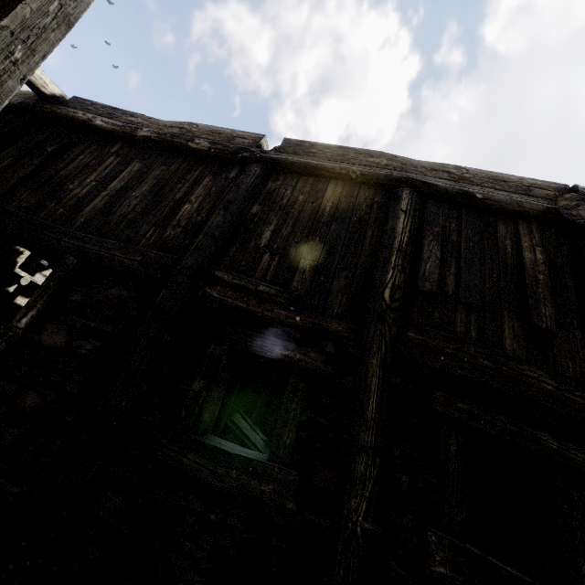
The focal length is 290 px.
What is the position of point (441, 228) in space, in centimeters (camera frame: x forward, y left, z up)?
(396, -202, 87)

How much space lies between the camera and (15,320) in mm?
3500

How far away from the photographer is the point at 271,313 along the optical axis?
3.44 meters

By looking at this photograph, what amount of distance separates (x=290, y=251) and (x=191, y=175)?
229cm

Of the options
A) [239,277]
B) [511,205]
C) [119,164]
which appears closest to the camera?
[239,277]

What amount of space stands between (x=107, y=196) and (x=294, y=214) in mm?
2992

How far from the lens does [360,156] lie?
15.4 ft

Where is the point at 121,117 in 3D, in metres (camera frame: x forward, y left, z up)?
(5.69, 3.33, 3.41)

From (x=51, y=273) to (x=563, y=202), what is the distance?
6.74 m

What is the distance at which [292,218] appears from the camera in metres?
4.14

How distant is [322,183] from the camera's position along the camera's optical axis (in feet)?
14.7

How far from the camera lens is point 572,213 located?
3.72 metres

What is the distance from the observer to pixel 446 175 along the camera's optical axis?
4.43 metres

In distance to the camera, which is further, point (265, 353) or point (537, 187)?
point (537, 187)

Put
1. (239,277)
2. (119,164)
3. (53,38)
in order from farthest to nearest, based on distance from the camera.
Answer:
(119,164)
(239,277)
(53,38)

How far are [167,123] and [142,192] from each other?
5.99ft

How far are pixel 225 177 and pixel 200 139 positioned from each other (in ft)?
3.39

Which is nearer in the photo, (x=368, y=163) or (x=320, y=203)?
(x=320, y=203)

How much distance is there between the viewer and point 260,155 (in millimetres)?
4773

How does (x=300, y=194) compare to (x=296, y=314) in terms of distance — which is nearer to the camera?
(x=296, y=314)

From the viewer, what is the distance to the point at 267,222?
4.12 m

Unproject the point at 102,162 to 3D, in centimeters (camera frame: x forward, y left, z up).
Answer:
(506, 328, 225)

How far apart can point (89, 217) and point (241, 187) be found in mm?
2329
